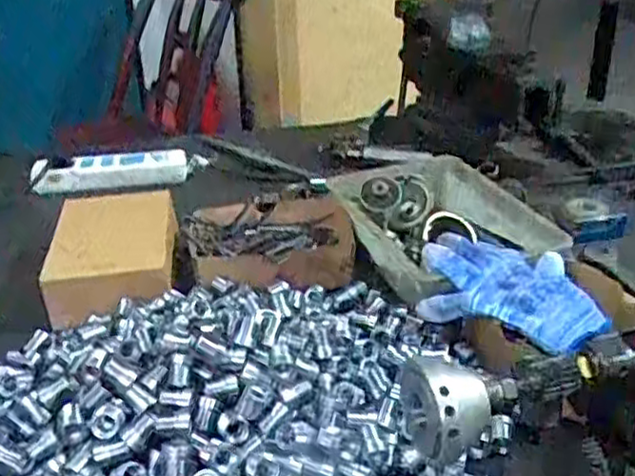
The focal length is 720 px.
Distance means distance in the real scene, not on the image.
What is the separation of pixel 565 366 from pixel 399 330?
28.1 centimetres

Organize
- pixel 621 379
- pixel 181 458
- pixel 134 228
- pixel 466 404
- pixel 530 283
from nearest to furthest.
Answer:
pixel 466 404 → pixel 621 379 → pixel 181 458 → pixel 530 283 → pixel 134 228

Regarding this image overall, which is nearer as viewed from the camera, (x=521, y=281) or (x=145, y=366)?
(x=145, y=366)

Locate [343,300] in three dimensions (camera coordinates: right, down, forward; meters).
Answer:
(0.025, 0.060, 0.696)

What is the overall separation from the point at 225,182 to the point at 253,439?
1.958 feet

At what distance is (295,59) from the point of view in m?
2.136

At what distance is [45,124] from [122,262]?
0.355 meters

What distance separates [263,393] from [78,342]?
0.574ft

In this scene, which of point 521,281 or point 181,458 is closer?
point 181,458

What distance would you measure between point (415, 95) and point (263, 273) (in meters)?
0.657

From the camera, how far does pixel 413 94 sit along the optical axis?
1.286 metres

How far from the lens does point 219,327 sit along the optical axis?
581mm

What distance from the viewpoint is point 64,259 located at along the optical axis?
0.720 meters

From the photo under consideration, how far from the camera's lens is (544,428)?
40.8 centimetres

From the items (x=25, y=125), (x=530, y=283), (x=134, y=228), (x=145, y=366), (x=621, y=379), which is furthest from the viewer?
(x=25, y=125)

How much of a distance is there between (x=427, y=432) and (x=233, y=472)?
183 mm

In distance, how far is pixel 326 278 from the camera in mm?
749

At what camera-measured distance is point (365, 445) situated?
0.501 metres

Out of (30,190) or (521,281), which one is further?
(30,190)

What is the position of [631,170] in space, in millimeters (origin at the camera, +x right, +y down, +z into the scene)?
(456, -97, 1031)

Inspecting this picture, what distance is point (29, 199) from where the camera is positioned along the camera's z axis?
0.980m

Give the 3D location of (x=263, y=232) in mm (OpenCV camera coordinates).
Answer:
(-61, -6, 812)

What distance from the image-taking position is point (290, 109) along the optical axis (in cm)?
232.3
